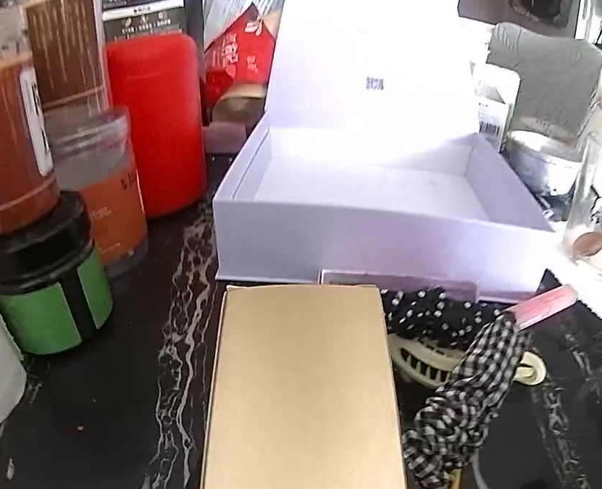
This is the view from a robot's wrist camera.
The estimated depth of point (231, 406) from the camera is ten centimetres.
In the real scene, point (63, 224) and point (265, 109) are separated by twenty-nine centimetres, point to point.
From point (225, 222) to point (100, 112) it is twelve centimetres.
